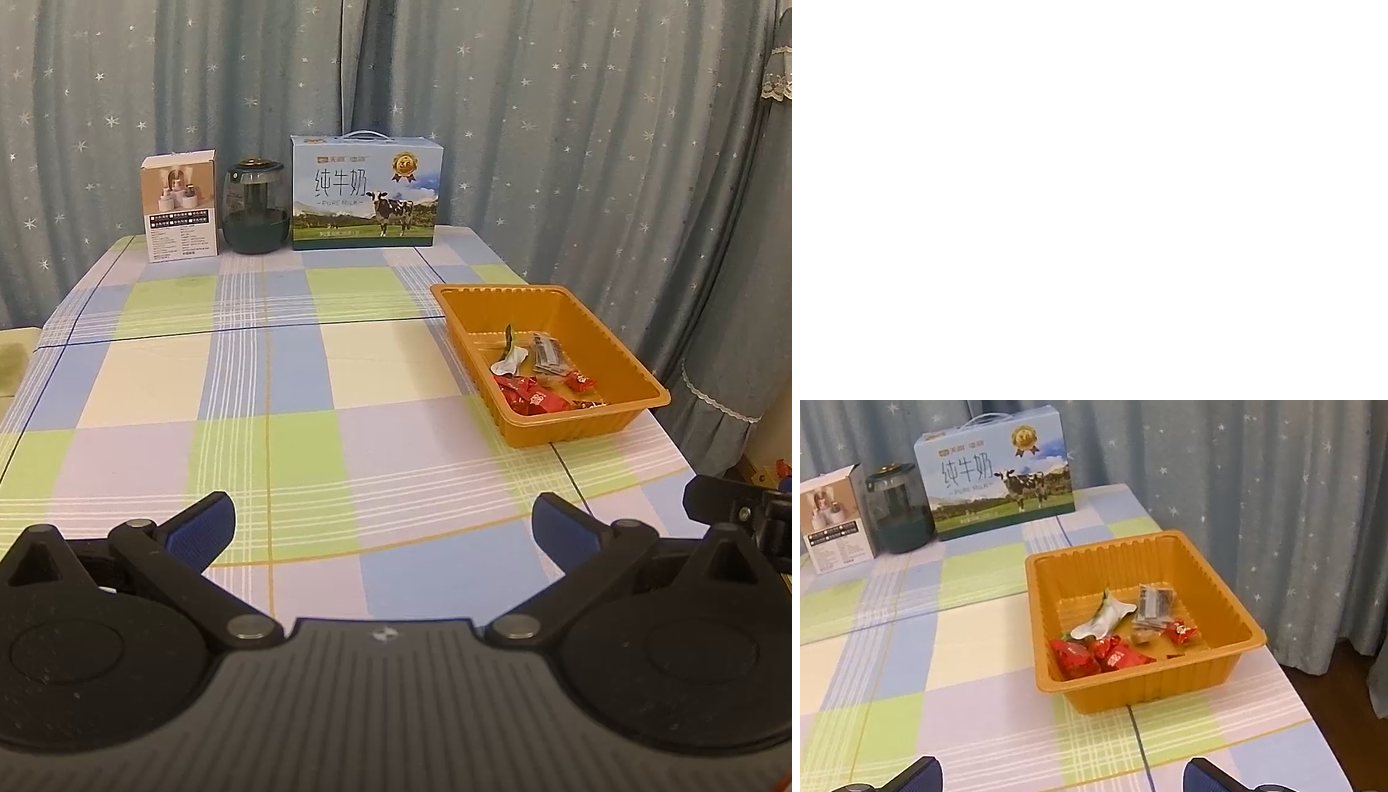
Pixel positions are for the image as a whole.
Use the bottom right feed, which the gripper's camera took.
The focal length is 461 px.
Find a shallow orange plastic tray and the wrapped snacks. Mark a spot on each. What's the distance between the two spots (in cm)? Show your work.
Shallow orange plastic tray: at (1223, 592), depth ≈ 47.1 cm
Wrapped snacks: at (1113, 632), depth ≈ 54.9 cm
Difference in the image plane ≈ 12.0 cm
Depth difference = 54.9 − 47.1 = 7.8 cm
Total distance = √(difference in the image plane² + depth difference²) = √(12.0² + 7.8²) = 14.3 cm
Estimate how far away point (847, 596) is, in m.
0.756
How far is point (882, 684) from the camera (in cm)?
54.4
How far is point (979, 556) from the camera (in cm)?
78.1
